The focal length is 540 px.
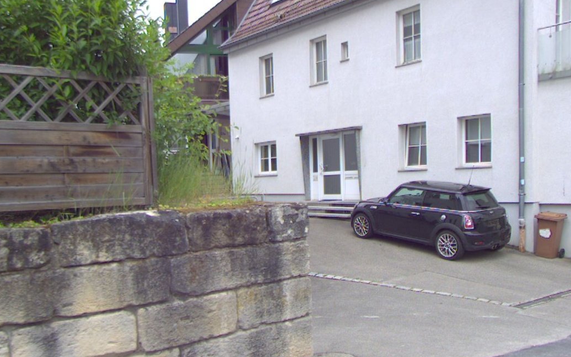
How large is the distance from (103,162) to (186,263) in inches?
35.8

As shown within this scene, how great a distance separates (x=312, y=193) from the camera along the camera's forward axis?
1738 centimetres

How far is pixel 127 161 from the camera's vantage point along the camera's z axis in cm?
374

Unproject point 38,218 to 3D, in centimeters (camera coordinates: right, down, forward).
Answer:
(-164, 25, 343)

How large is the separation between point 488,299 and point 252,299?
18.6 feet

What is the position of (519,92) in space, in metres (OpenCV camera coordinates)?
(4.99, -1.75, 12.51)

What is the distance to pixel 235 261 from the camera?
375 cm

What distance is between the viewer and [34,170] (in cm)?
339

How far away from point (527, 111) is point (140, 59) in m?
10.7

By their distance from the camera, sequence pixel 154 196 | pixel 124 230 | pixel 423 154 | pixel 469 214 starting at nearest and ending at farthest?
pixel 124 230 → pixel 154 196 → pixel 469 214 → pixel 423 154

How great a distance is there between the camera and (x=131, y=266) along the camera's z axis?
10.6 ft

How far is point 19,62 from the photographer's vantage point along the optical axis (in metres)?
3.31

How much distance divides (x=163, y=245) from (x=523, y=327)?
5.31m

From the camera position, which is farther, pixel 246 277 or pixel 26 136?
pixel 246 277

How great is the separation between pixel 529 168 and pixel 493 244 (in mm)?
1764

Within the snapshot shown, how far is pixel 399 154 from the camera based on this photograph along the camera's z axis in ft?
50.0

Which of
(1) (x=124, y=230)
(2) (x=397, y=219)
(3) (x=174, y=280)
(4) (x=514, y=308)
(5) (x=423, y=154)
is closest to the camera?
(1) (x=124, y=230)

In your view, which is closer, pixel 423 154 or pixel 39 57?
pixel 39 57

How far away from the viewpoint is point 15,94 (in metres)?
3.44

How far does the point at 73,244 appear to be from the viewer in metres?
3.02

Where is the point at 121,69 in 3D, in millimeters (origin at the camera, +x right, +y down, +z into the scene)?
(-1152, -734, 3758)

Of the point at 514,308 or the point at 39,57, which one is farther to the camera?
the point at 514,308

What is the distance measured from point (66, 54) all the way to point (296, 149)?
14.6 metres
